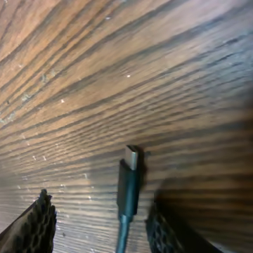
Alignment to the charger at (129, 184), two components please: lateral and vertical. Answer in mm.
Right: 9 mm; up: 10 mm

